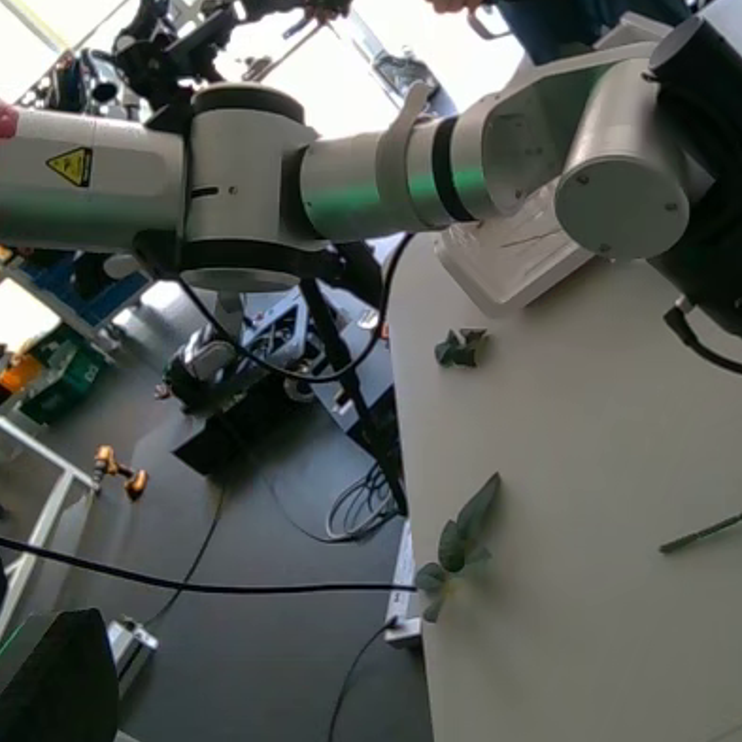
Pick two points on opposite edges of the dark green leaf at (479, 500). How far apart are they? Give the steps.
Actual span ≈ 6.5 cm
Edges: (462, 541), (491, 475)
Apparent span = √((491 − 462)² + (541 − 475)²) = 72 px
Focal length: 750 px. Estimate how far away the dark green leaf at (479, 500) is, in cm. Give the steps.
Distance from the camera = focal length × actual span / apparent span = 750 × 6.5 / 72 = 67.7 cm
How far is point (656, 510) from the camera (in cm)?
56.7
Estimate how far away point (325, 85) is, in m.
4.52
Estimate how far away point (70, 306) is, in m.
4.42
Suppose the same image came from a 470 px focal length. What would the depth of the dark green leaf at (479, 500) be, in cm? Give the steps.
Distance from the camera = focal length × actual span / apparent span = 470 × 6.5 / 72 = 42.4 cm
